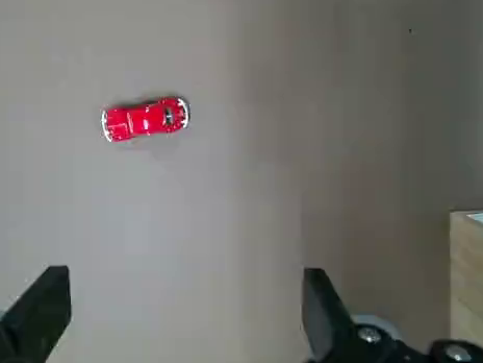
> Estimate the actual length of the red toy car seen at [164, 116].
Best guess, 11.8 cm.
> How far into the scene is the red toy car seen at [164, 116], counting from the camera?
About 53.3 cm from the camera.
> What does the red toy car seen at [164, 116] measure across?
4.1 cm or so.
